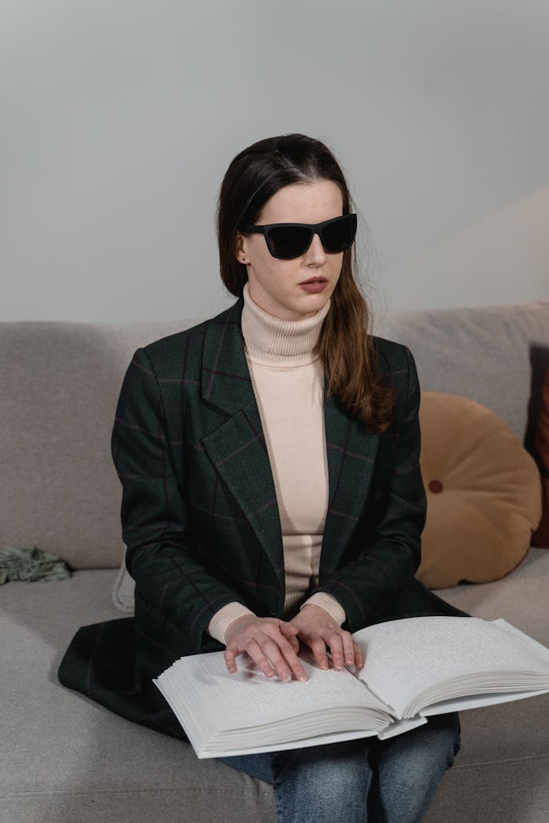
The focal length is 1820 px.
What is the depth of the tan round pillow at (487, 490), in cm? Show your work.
Endpoints: (453, 395), (449, 588)
True size ~ 33.8 cm
Apparent size = sqrt((453 - 449)**2 + (588 - 395)**2) = 193 px
Depth = focal length * true size / apparent size = 1820 * 33.8 / 193 = 318.7 cm
